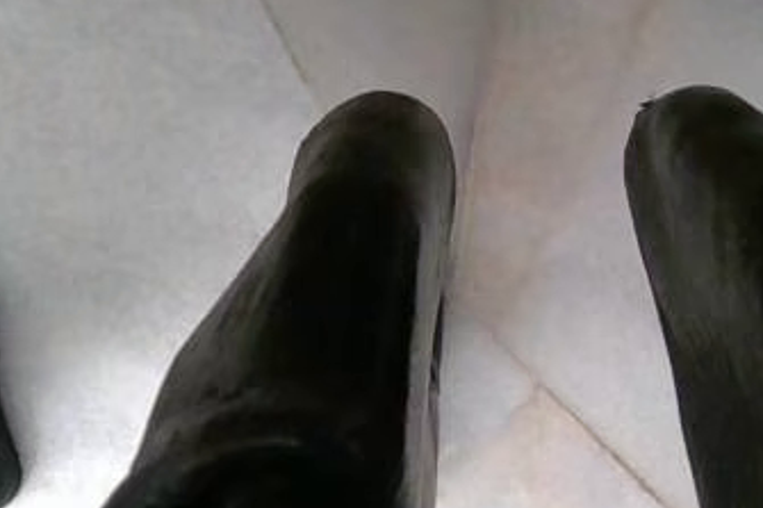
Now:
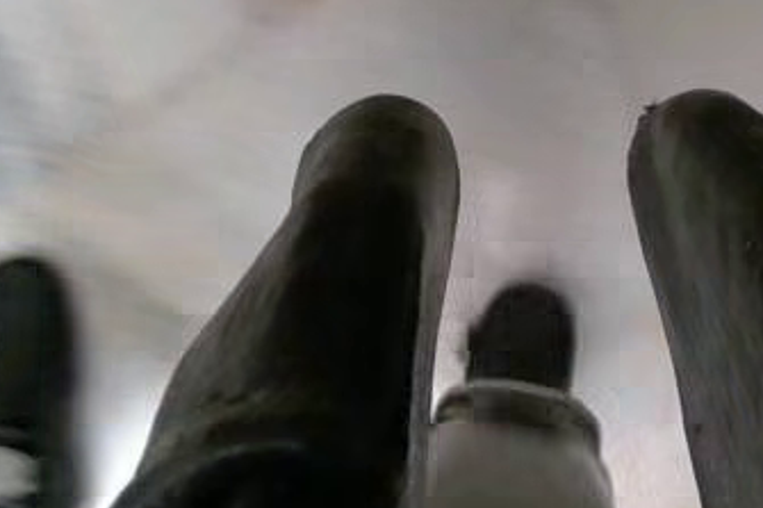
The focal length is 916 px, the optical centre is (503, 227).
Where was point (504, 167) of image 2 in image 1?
[167, 138]
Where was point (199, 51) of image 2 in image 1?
out of view
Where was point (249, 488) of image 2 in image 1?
on the gripper
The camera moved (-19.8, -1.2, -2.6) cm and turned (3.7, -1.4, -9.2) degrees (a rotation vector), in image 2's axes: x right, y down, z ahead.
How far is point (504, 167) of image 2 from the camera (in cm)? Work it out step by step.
Match in image 1: (167, 138)
Lens distortion: small
With the camera's turn undone = (167, 138) rotated by (-3.7, 1.4, 9.2) degrees = (208, 148)
Disparity in x = 208 - 504 = -296 px
Pixels from centre = 208 - 503 = -295 px
Depth = (focal length × move right - pixels from centre × move ahead) / disparity = (916 × (-19.8) - (-295) × (-2.6)) / (-296) = (-18136.8 - 767) / (-296) = -18903.8 / (-296) = 63.9 cm
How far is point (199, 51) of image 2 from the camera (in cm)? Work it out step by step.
Match in image 1: out of view, so can't triangulate
Depth ≈ 62.8 cm
